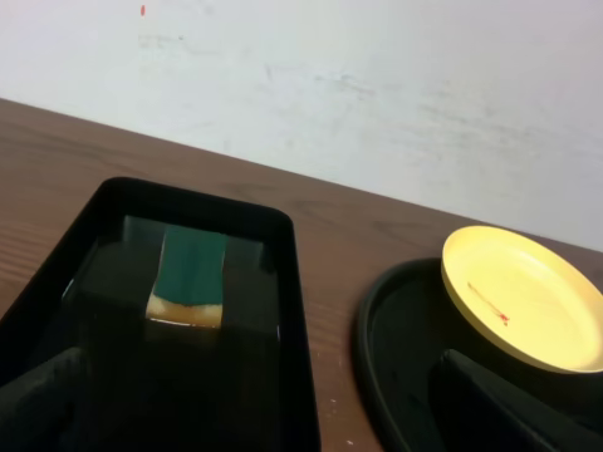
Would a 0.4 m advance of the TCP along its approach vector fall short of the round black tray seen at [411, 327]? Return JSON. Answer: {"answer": false}
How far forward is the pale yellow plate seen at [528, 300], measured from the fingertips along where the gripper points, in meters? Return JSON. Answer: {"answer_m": 0.284}
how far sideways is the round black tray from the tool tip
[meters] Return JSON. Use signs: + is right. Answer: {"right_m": 0.135}
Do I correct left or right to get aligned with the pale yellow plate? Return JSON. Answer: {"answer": "right"}
